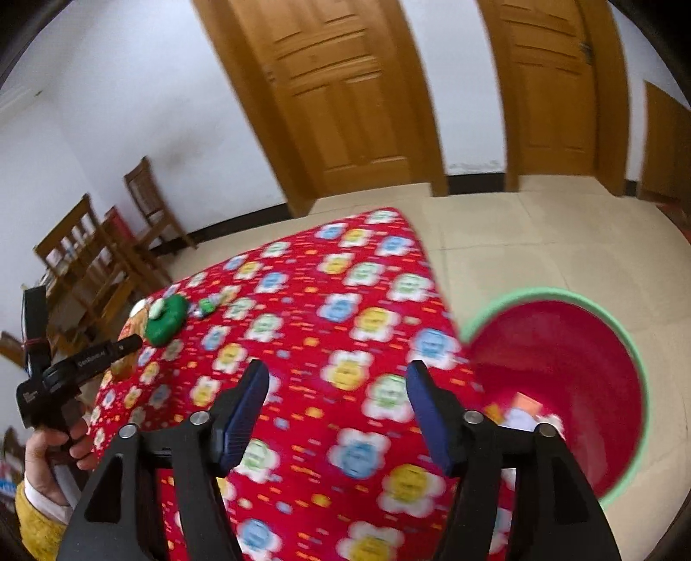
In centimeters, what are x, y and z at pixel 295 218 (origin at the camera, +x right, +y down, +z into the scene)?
(-29.5, -50.9, 170.3)

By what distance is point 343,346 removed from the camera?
235mm

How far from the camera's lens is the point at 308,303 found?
290 millimetres

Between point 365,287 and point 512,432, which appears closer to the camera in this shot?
point 512,432

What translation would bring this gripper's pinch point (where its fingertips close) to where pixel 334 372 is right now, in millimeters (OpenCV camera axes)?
(-6, 29, 91)

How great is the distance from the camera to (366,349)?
0.735 feet

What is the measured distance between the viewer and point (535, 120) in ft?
3.259

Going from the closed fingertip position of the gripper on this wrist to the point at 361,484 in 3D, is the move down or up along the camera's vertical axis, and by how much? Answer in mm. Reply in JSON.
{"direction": "down", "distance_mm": 93}

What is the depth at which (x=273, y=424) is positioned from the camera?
0.201 metres

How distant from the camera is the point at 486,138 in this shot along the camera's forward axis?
104.0 centimetres

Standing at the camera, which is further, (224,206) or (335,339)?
(224,206)

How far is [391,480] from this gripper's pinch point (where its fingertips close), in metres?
0.095

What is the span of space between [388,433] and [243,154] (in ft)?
5.479

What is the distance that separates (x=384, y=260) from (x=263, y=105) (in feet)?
4.817

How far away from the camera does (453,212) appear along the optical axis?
124.0 centimetres

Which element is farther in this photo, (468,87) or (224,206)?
(224,206)

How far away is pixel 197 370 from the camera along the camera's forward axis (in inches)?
10.72

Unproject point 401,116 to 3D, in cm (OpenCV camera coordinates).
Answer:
(34.8, -100.3, 122.8)

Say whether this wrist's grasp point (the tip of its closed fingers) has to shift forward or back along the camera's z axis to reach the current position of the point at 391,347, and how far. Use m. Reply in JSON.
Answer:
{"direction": "forward", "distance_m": 0.088}

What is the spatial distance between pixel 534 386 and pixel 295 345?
1.169 feet

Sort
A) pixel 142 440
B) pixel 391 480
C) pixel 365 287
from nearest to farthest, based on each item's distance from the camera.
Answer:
pixel 142 440
pixel 391 480
pixel 365 287

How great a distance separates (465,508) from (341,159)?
174.2cm

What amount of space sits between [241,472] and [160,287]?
5.455 feet

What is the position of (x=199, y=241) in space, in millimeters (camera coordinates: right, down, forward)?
(-1191, -463, 2021)

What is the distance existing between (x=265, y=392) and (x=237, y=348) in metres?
0.186

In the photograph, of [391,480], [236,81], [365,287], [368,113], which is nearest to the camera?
[391,480]

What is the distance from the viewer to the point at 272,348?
26.3 centimetres
